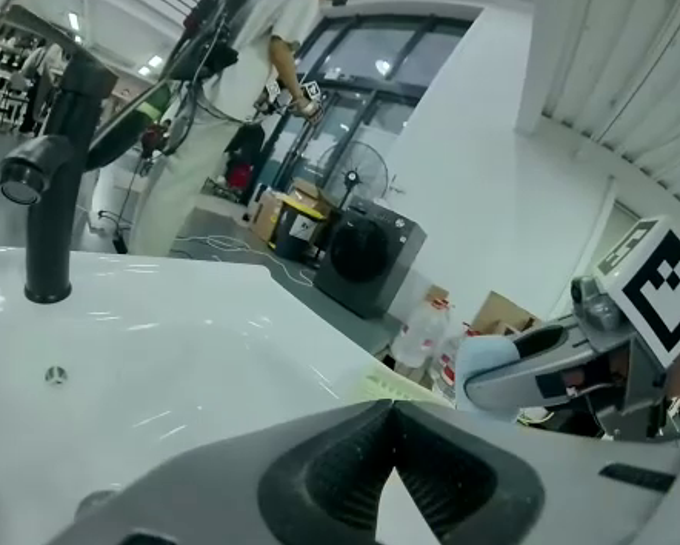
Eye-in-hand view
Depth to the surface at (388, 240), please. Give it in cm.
169.6 centimeters
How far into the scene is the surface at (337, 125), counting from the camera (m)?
3.349 meters
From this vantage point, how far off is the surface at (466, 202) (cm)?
209.1 centimeters
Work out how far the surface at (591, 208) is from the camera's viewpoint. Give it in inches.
55.5 inches
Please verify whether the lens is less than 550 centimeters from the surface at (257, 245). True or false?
True
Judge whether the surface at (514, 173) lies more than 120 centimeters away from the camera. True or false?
True
